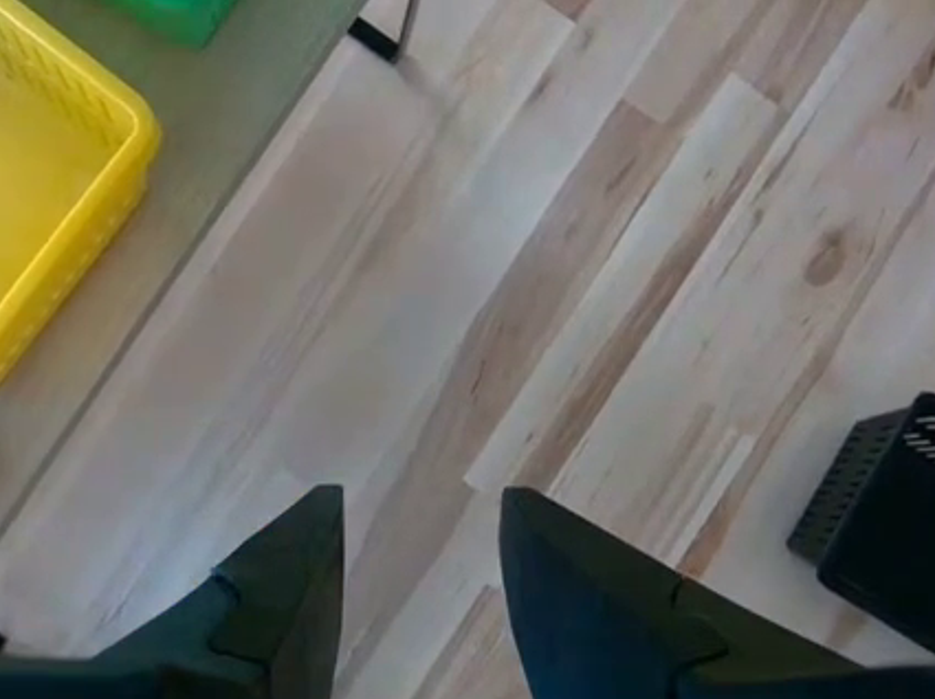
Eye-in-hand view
Input: How far is the fingertip position from the black basket near (929, 533)?
A) 0.448m B) 3.025m C) 0.846m D) 1.600m
Output: A) 0.448m
